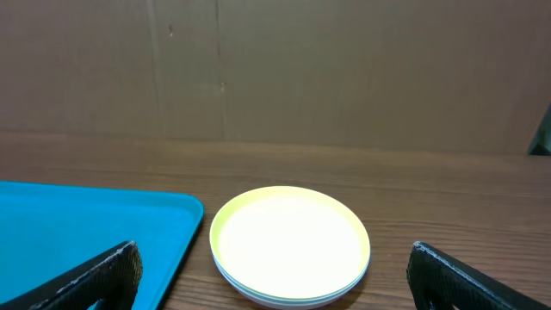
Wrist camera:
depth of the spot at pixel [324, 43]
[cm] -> 53.6 cm.
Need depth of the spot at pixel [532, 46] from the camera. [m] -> Approximately 0.492 m.
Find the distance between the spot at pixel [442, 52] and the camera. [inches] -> Roughly 20.3 in from the viewpoint.
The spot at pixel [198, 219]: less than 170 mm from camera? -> No
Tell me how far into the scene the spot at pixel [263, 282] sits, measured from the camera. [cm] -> About 28.6 cm from the camera.
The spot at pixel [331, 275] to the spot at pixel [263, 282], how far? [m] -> ~0.072 m
